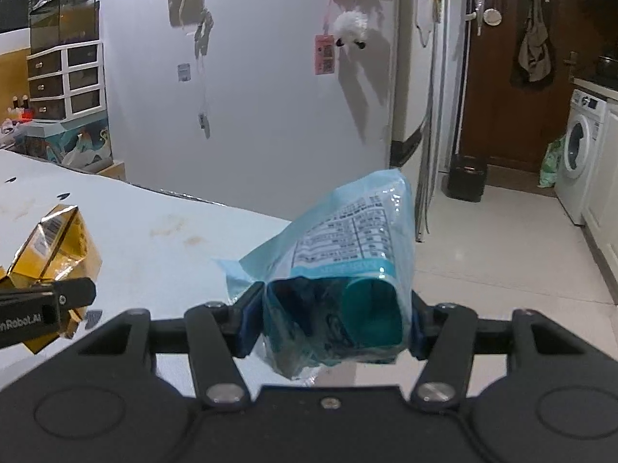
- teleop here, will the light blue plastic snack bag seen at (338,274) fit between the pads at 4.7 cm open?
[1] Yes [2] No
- 2
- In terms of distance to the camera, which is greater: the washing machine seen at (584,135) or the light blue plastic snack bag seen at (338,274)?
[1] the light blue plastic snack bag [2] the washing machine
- 2
